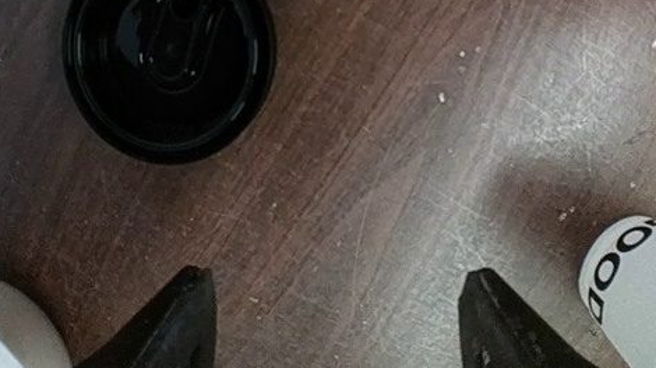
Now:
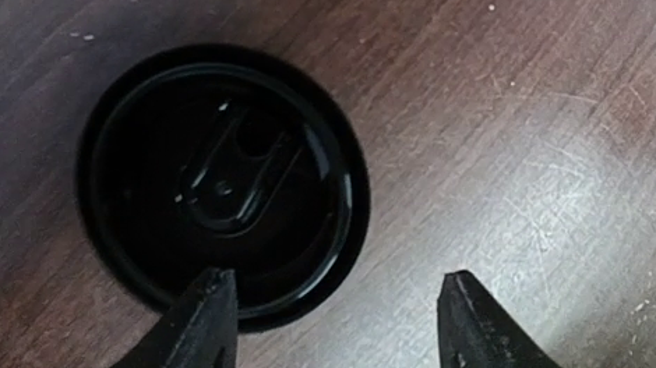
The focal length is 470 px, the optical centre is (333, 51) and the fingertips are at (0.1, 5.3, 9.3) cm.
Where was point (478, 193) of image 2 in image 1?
[384, 25]
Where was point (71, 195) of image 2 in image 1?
[69, 94]
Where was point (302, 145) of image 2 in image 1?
[222, 2]
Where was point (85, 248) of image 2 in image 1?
[88, 139]
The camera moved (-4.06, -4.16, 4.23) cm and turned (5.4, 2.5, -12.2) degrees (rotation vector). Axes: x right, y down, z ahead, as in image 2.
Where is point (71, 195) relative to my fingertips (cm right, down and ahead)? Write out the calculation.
Match in image 1: (69, 94)
Lens distortion: too large to triangulate
Estimated depth ≈ 15.6 cm
Right of the camera ≈ -10.1 cm
Down from the camera ≈ 5.6 cm
Offset = (right, down, depth) - fingertips = (-10.1, 5.6, 15.6) - (0.1, 5.3, 9.3) = (-10.2, 0.3, 6.3) cm
Between the fingers? no
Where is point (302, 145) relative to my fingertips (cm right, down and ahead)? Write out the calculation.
Match in image 1: (222, 2)
Lens distortion: small
Without the rotation = (222, 2) rotated by (-5.4, -2.5, 12.2) degrees = (209, 21)
Parallax in y = 21 - 145 = -124 px
Pixels from centre = 21 - 51 = -30 px
Depth = (focal length × move down - pixels from centre × move ahead) / parallax = (470 × (-4.16) - (-30) × 4.23) / (-124) = (-1955.2 - (-126.9)) / (-124) = -1828.3 / (-124) = 14.7 cm
Right of the camera = (x - centre x) × depth / focal length = (302 - 333) × 14.7 / 470 = -1.0 cm
Down from the camera = (y - centre y) × depth / focal length = (145 - 51) × 14.7 / 470 = 2.9 cm
Offset = (right, down, depth) - fingertips = (-1.0, 2.9, 14.7) - (0.1, 5.3, 9.3) = (-1.1, -2.4, 5.4) cm
Between the fingers? no
